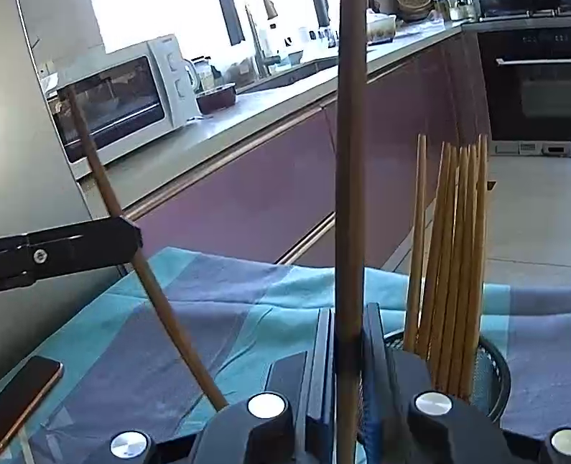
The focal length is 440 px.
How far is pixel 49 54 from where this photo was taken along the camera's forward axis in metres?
1.096

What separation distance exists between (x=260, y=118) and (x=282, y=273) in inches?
23.81

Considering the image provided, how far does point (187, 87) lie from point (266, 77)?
21.73 inches

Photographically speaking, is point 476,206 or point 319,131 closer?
point 476,206

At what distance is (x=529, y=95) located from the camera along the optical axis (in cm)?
197.6

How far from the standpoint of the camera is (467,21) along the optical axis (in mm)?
2189

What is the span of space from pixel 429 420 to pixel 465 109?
2.398m

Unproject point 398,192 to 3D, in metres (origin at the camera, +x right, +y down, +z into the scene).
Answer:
(0.425, -0.147, 1.626)

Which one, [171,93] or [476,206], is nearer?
[476,206]

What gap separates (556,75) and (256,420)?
7.762 feet

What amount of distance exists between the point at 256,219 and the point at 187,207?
0.209 m

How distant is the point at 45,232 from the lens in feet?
0.507

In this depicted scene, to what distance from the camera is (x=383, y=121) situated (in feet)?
4.894

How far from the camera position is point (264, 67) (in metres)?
1.649

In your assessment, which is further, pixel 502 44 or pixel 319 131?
pixel 502 44

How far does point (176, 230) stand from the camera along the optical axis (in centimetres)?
87.1

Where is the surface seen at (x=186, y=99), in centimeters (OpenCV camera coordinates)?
(-26.2, -33.7, 108.6)

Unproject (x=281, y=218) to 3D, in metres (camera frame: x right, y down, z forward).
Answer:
(-0.009, -0.033, 1.118)

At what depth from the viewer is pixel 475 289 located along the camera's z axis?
0.703 feet

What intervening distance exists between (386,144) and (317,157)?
0.435 meters

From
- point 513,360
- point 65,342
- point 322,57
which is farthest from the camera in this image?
point 322,57

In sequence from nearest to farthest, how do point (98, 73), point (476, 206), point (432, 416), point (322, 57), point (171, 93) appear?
point (432, 416)
point (476, 206)
point (98, 73)
point (171, 93)
point (322, 57)

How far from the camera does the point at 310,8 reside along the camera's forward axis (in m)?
2.219
